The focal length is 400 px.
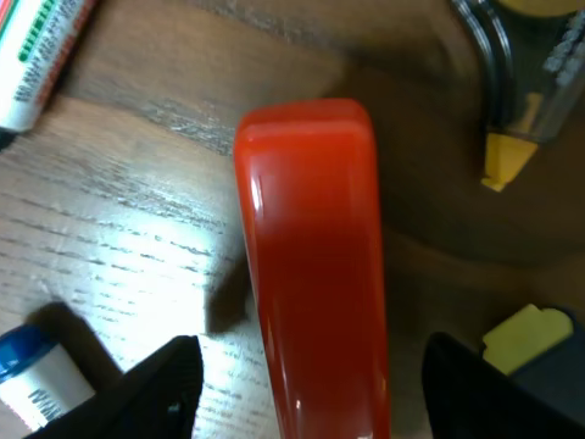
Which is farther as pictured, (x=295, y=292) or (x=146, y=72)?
(x=146, y=72)

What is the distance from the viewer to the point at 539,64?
74 millimetres

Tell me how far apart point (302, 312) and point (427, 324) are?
0.169ft

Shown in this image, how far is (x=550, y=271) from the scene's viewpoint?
95 millimetres

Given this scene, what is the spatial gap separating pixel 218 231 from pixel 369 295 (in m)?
0.048

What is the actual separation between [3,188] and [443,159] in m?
0.107

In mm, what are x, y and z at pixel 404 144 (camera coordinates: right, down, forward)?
(26, -17, 90)

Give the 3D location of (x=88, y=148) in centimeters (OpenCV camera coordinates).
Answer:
(-4.8, -1.7, 9.6)

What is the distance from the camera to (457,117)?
0.287 ft

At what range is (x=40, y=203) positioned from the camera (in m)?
0.101

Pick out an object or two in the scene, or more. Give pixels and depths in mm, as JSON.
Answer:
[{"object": "red marker", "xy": [313, 268], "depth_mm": 62}]

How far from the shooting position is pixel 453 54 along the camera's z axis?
84 mm

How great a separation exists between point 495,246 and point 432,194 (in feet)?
0.069

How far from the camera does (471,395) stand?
0.066m

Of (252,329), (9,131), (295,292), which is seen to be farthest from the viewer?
(252,329)

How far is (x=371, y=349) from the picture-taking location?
0.066 m

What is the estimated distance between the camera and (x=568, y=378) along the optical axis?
3.38 inches

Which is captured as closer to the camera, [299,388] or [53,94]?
[299,388]
